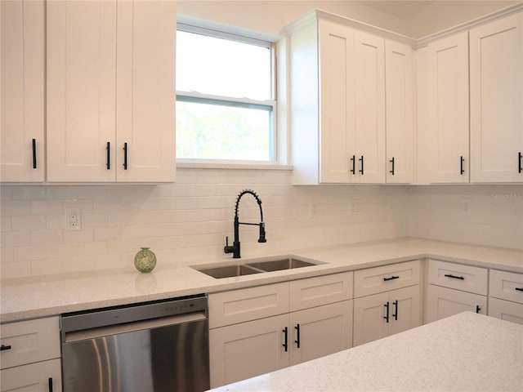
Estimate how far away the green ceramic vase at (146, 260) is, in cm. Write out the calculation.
Opposite edges: (145, 247), (145, 273)
Physical size ≈ 14.6 cm
Size in the image = 273 - 247 = 26 px
Focal length ≈ 410 px
Distance from the camera = focal length * physical size / size in the image = 410 * 14.6 / 26 = 230.2 cm
